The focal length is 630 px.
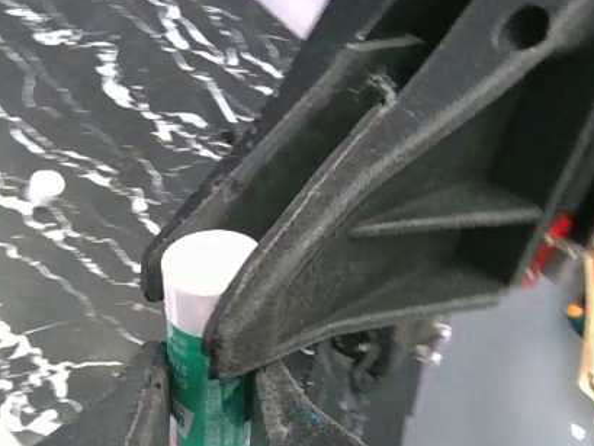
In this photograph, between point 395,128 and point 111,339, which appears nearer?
point 395,128

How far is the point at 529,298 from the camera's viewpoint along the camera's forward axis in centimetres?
84.9

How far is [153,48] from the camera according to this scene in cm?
59.3

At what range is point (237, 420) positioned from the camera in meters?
0.136

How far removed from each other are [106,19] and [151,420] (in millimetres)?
547

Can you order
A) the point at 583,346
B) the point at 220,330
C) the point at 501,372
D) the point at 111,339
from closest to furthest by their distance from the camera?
the point at 220,330, the point at 111,339, the point at 501,372, the point at 583,346

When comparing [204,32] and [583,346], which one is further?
[583,346]

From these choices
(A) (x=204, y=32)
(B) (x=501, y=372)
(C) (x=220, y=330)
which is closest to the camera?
(C) (x=220, y=330)

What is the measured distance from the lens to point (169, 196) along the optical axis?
533mm

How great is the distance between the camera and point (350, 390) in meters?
0.577

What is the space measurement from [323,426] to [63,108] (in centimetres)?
46.6

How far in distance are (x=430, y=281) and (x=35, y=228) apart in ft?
1.196

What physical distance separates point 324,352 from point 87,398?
23.5cm

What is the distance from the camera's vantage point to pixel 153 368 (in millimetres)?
119

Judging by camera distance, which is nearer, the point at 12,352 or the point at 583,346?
the point at 12,352

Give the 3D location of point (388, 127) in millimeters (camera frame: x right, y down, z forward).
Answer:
(16, -17, 118)

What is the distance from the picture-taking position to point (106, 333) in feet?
1.452

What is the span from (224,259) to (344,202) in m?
0.025

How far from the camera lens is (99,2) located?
0.573 m

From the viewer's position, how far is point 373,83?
135 mm

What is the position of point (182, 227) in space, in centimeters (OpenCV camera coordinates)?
(-2.4, 0.1, 12.7)

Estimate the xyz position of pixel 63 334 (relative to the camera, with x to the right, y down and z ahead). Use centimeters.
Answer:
(-16.4, 7.8, 42.0)

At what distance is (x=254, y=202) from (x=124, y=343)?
0.349 meters
